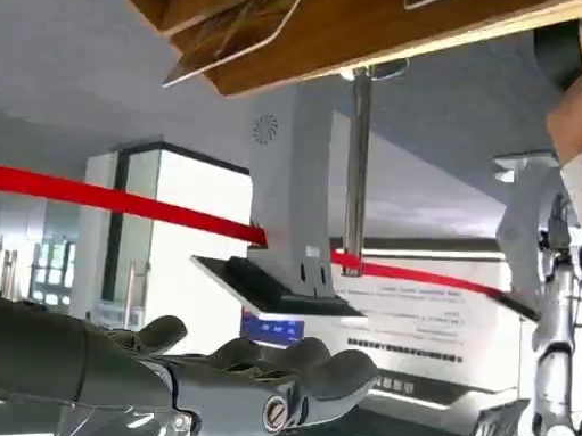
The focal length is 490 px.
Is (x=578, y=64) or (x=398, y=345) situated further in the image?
(x=398, y=345)

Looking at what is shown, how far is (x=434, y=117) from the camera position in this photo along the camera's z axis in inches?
104.45

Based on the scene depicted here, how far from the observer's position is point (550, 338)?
166.9cm

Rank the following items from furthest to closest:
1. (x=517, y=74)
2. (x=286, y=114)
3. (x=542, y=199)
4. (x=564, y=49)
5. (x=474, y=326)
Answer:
(x=474, y=326) → (x=542, y=199) → (x=517, y=74) → (x=286, y=114) → (x=564, y=49)

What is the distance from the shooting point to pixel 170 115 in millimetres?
2850

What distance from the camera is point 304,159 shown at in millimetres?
1408

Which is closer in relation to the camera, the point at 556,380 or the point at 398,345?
the point at 556,380

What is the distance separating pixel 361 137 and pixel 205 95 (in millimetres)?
970

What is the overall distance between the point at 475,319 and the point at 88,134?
585.1 centimetres

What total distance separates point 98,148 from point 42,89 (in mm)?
1109

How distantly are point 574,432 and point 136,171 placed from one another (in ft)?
9.68

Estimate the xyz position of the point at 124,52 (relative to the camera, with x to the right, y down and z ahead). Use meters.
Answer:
(-0.728, -0.723, 2.100)

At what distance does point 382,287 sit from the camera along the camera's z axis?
785.0 centimetres

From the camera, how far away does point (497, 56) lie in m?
1.98

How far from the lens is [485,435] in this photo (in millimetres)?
4686

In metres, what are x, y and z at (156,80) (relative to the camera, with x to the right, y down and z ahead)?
(-0.661, -0.676, 2.372)

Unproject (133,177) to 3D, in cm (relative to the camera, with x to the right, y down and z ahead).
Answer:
(-115.9, -30.2, 354.0)

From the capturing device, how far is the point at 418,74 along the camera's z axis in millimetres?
2173

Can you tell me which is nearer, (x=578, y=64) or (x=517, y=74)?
(x=578, y=64)

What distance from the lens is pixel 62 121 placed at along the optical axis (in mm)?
3043

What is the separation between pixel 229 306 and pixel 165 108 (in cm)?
169.2

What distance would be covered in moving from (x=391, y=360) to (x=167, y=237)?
17.336 feet

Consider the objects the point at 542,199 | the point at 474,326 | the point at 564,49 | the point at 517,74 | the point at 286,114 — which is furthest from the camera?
the point at 474,326
